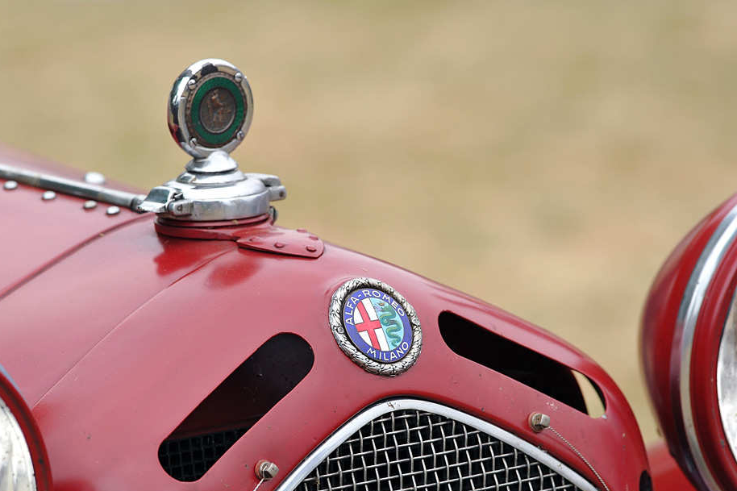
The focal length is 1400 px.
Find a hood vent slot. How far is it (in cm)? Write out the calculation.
Position in the image: (235, 406)
Edges: (166, 472), (303, 340)
Span in the image = √((303 - 166)² + (472 - 340)²) = 190 px
Actual span ≈ 14.9 cm
Depth = focal length × actual span / span in the image = 1400 × 14.9 / 190 = 109.8 cm
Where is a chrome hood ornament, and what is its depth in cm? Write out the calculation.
Position in the image: (210, 148)
Edges: (210, 60), (214, 221)
Span in the image = √((214 - 210)² + (221 - 60)²) = 161 px
Actual span ≈ 13.0 cm
Depth = focal length × actual span / span in the image = 1400 × 13.0 / 161 = 113.0 cm
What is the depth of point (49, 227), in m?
1.235
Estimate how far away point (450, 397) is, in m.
1.045
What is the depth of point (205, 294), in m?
1.055
